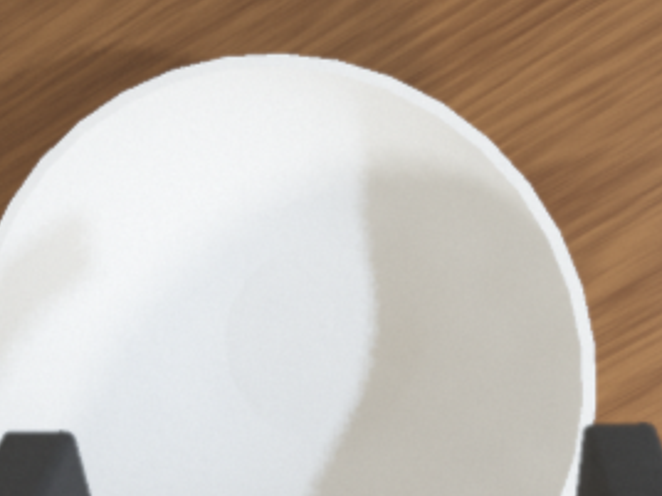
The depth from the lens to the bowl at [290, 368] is 0.285 m.
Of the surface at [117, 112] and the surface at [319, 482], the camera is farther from the surface at [319, 482].
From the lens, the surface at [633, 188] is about 0.265 m away.
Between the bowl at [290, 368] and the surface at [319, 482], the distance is 0.037 m.
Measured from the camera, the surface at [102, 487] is 0.263 m away.
